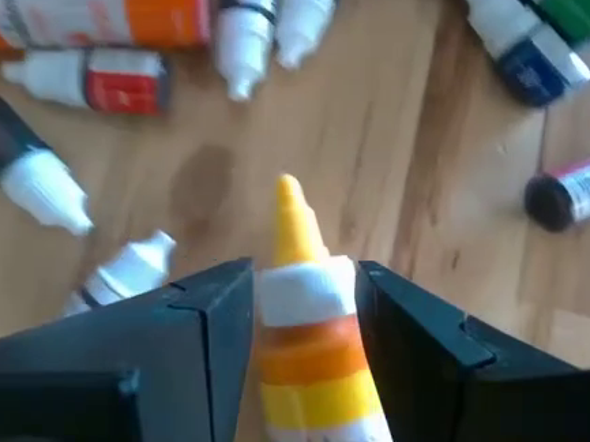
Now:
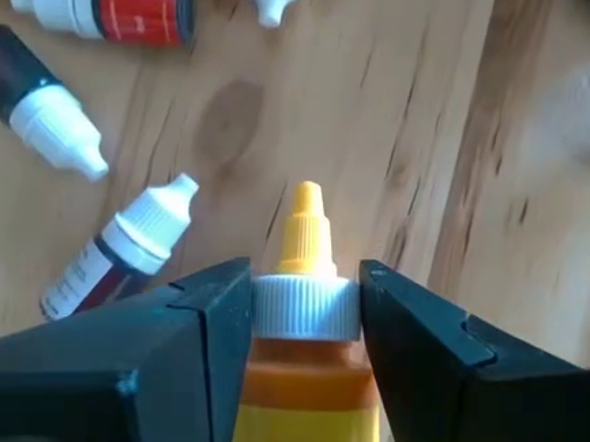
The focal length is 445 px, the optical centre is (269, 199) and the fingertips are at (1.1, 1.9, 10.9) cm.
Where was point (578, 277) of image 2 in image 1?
[502, 313]
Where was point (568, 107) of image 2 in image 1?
[488, 170]
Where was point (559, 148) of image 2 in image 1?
[480, 205]
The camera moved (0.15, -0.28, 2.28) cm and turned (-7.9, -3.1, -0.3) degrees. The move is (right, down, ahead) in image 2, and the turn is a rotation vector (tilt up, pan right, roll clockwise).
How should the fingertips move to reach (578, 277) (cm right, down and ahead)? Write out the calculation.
Same point in image 1: (502, 313)
Lens distortion: small
Corrected for the turn = (502, 313) rotated by (7.9, 3.1, 0.3) degrees = (527, 253)
Parallax in x = 527 − 578 = -51 px
Pixels from centre = 527 − 269 = 258 px
Depth = (focal length × move right − pixels from centre × move ahead) / parallax = (445 × 0.15 − 258 × 2.28) / (-51) = (66.75 − 588.24) / (-51) = -521.49 / (-51) = 10.2 cm
Right of the camera = (x − centre x) × depth / focal length = (578 − 269) × 10.2 / 445 = 7.1 cm
Down from the camera = (y − centre y) × depth / focal length = (277 − 199) × 10.2 / 445 = 1.8 cm
From the fingertips = (right, down, depth) − fingertips = (7.1, 1.8, 10.2) − (1.1, 1.9, 10.9) = (6.0, -0.1, -0.7) cm
Between the fingers? no
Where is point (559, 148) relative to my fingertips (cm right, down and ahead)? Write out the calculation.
Same point in image 1: (480, 205)
Lens distortion: small
Corrected for the turn = (480, 205) rotated by (7.9, 3.1, 0.3) degrees = (512, 144)
Parallax in x = 512 − 559 = -47 px
Pixels from centre = 512 − 269 = 243 px
Depth = (focal length × move right − pixels from centre × move ahead) / parallax = (445 × 0.15 − 243 × 2.28) / (-47) = (66.75 − 554.04) / (-47) = -487.29 / (-47) = 10.4 cm
Right of the camera = (x − centre x) × depth / focal length = (559 − 269) × 10.4 / 445 = 6.8 cm
Down from the camera = (y − centre y) × depth / focal length = (148 − 199) × 10.4 / 445 = -1.2 cm
From the fingertips = (right, down, depth) − fingertips = (6.8, -1.2, 10.4) − (1.1, 1.9, 10.9) = (5.7, -3.1, -0.5) cm
Between the fingers? no
